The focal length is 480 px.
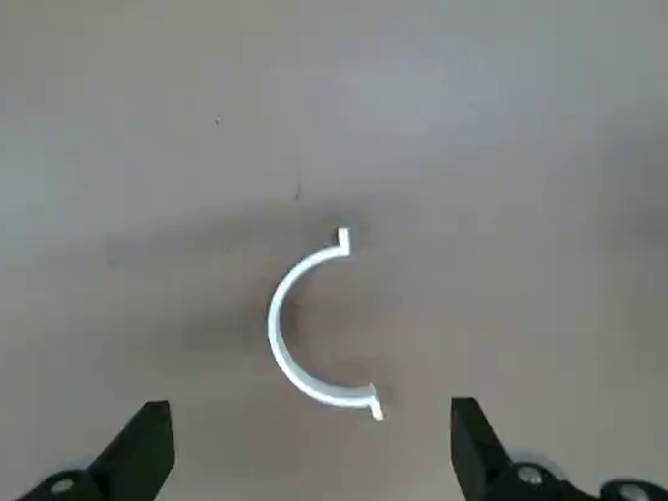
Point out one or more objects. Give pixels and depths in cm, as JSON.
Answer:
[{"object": "large clamp", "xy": [275, 326], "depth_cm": 46.4}]

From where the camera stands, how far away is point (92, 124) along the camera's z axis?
448 millimetres

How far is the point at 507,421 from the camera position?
0.487m

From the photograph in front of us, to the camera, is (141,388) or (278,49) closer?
(278,49)

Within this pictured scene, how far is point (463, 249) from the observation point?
456mm

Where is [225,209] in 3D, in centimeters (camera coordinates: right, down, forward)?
(-10.4, -4.0, 45.8)

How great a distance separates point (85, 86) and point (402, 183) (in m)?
0.311

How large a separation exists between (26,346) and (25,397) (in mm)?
55

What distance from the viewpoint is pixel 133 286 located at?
0.475 m

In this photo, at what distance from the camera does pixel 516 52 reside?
0.421 metres

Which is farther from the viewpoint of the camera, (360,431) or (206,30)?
(360,431)

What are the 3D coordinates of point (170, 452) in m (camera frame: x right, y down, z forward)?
(-0.049, 0.060, 0.144)

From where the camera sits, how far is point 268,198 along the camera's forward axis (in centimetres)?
45.4

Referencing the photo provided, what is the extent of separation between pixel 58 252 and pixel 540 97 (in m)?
0.486

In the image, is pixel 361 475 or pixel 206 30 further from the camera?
pixel 361 475

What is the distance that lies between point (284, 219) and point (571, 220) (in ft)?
0.900

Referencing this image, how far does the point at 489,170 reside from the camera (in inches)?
17.36

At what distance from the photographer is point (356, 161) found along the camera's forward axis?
0.444 m
